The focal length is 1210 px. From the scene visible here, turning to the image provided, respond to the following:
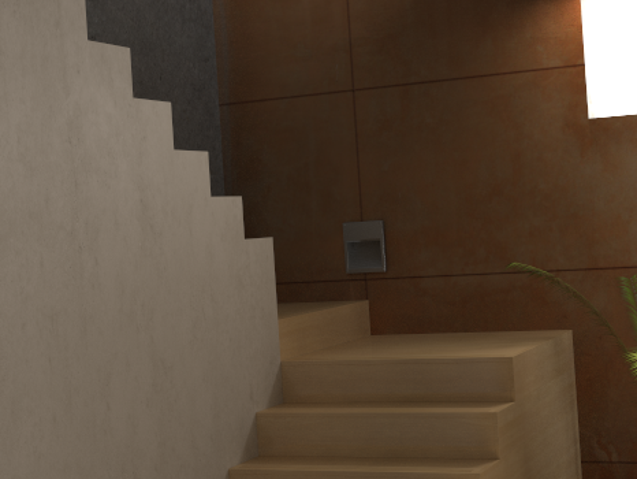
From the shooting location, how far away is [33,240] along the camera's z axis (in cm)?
387

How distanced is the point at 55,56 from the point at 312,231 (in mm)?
2534

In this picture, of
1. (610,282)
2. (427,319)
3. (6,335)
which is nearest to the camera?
(6,335)

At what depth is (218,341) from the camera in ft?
15.9

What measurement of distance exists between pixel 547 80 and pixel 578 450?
1778 millimetres

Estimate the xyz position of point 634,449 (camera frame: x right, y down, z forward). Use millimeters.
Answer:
(1487, 986, 5651)

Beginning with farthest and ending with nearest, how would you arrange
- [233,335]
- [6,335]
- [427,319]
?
1. [427,319]
2. [233,335]
3. [6,335]

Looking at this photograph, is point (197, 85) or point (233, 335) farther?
point (197, 85)

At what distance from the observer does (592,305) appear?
5.31 meters

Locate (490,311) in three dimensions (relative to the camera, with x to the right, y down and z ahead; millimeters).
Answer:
(844, 353, 5934)

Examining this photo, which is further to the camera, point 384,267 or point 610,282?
point 384,267

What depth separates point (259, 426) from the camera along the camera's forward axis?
5.08 m

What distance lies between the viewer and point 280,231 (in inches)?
253

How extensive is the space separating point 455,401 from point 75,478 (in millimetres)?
1663

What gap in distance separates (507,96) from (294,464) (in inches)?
83.9

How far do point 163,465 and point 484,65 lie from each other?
102 inches

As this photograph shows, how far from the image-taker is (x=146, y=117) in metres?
4.47

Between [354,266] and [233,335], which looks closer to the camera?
[233,335]

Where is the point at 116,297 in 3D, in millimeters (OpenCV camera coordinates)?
(-695, 200, 4251)

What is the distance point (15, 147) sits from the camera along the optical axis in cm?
381

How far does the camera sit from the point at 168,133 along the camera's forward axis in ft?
15.1

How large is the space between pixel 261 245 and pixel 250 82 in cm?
152

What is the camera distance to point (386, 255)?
616 cm
